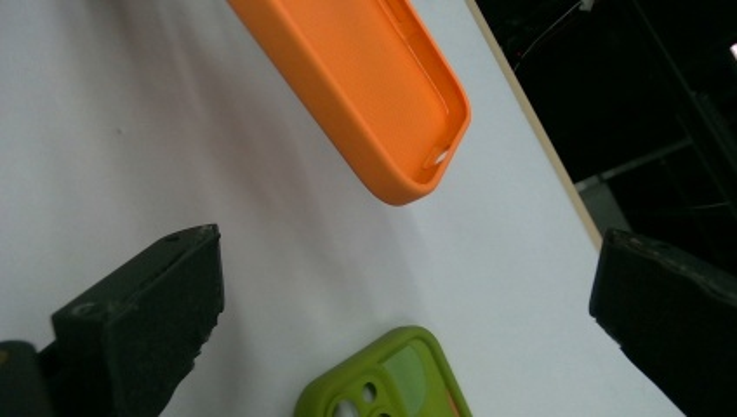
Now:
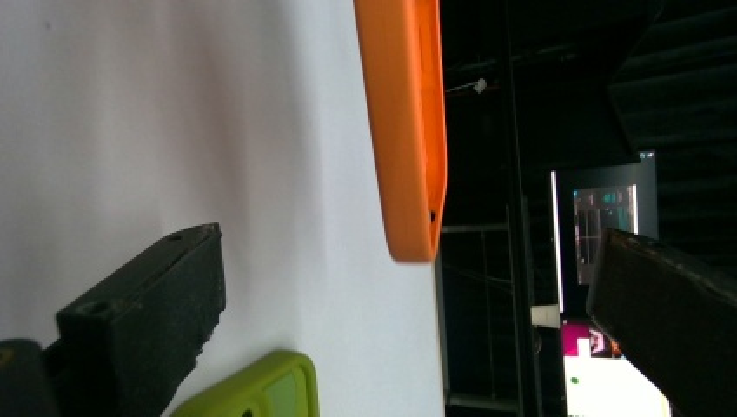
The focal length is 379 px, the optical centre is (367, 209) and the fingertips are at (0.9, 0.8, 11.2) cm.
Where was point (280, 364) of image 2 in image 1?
[394, 338]
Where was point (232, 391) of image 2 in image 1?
[348, 368]
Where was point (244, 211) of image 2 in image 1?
[317, 213]
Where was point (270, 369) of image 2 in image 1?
[384, 344]
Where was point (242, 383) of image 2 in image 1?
[357, 360]
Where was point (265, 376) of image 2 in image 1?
[378, 351]
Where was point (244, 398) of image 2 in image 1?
[359, 373]
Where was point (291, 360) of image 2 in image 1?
[403, 334]
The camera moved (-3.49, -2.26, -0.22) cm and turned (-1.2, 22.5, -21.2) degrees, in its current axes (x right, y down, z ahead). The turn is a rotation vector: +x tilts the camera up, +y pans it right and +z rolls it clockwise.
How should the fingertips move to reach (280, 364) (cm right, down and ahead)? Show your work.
In image 1: (394, 338)
Lens distortion: small
Corrected for the turn = (394, 338) rotated by (1.2, -22.5, 21.2) degrees = (192, 311)
Parallax in x = 192 - 280 = -88 px
Pixels from centre = 192 - 367 = -175 px
Depth = (focal length * move right - pixels from centre * move ahead) / parallax = (379 * (-3.49) - (-175) * (-0.22)) / (-88) = (-1322.71 - 38.5) / (-88) = -1361.21 / (-88) = 15.5 cm
Right of the camera = (x - centre x) * depth / focal length = (280 - 367) * 15.5 / 379 = -3.6 cm
Down from the camera = (y - centre y) * depth / focal length = (364 - 209) * 15.5 / 379 = 6.3 cm
From the fingertips = (right, down, depth) - fingertips = (-3.6, 6.3, 15.5) - (0.9, 0.8, 11.2) = (-4.5, 5.5, 4.3) cm
Between the fingers? no
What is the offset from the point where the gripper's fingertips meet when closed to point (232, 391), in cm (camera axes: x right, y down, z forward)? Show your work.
In image 1: (348, 368)
Lens distortion: small
Corrected for the turn = (348, 368) rotated by (1.2, -22.5, 21.2) degrees = (126, 330)
Parallax in x = 126 - 232 = -106 px
Pixels from centre = 126 - 367 = -241 px
Depth = (focal length * move right - pixels from centre * move ahead) / parallax = (379 * (-3.49) - (-241) * (-0.22)) / (-106) = (-1322.71 - 53.02) / (-106) = -1375.73 / (-106) = 13.0 cm
Right of the camera = (x - centre x) * depth / focal length = (232 - 367) * 13.0 / 379 = -4.6 cm
Down from the camera = (y - centre y) * depth / focal length = (391 - 209) * 13.0 / 379 = 6.2 cm
From the fingertips = (right, down, depth) - fingertips = (-4.6, 6.2, 13.0) - (0.9, 0.8, 11.2) = (-5.5, 5.4, 1.8) cm
Between the fingers? no
